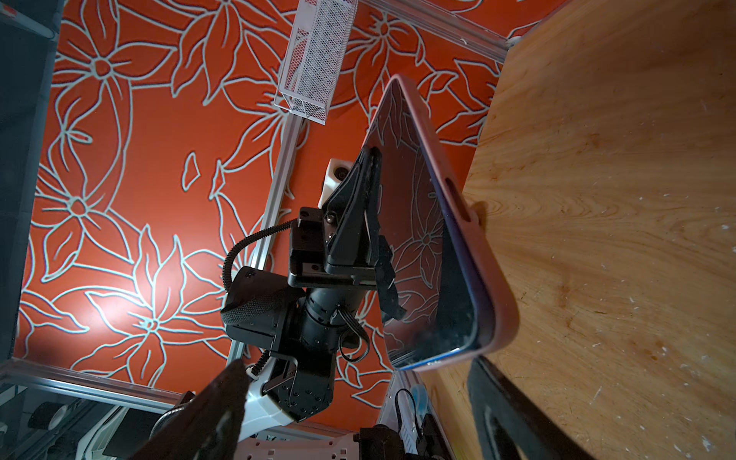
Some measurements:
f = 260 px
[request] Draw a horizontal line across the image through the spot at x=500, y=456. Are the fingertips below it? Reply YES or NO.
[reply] NO
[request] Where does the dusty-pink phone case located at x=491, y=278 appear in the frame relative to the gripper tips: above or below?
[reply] above
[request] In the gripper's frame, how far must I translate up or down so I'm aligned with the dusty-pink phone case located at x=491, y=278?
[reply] 1.3 in up
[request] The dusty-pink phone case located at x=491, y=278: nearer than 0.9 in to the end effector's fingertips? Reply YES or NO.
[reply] NO
